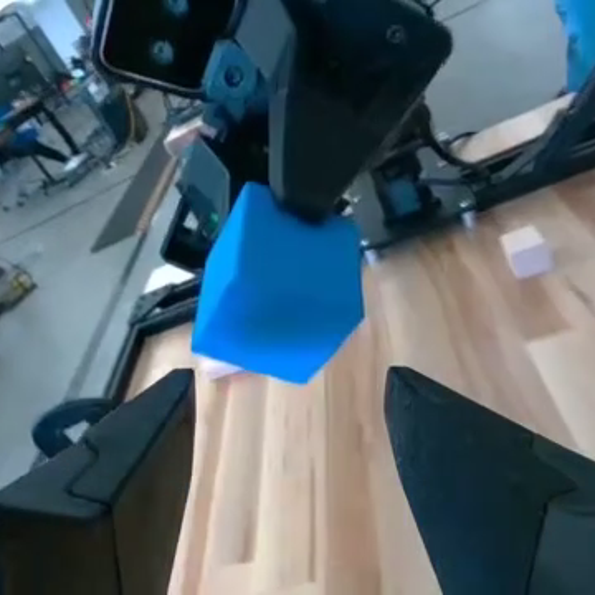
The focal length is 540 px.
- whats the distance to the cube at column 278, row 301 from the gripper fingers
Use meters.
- 0.020 meters
